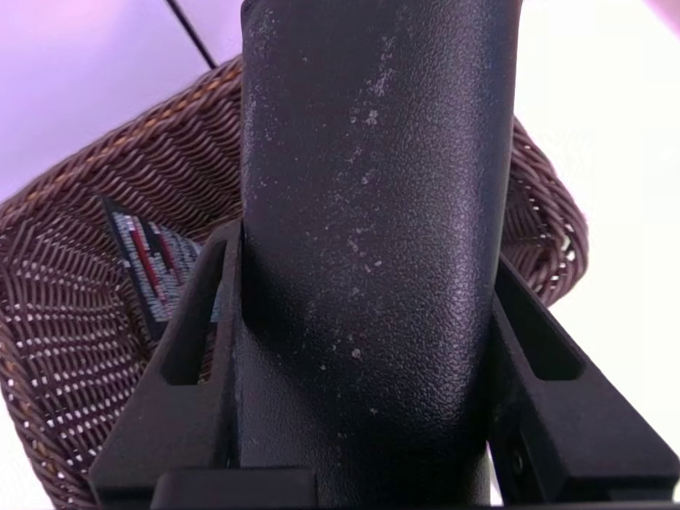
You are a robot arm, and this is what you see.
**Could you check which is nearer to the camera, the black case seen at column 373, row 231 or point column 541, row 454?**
Point column 541, row 454.

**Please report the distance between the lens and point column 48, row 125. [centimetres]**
Roughly 24.1 centimetres.

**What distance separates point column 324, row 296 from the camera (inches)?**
Roughly 4.3 inches.

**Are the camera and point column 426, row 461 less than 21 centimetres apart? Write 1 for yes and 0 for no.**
1

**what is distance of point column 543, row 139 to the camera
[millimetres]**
Roughly 342 millimetres.

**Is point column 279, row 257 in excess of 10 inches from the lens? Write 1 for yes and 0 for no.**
0

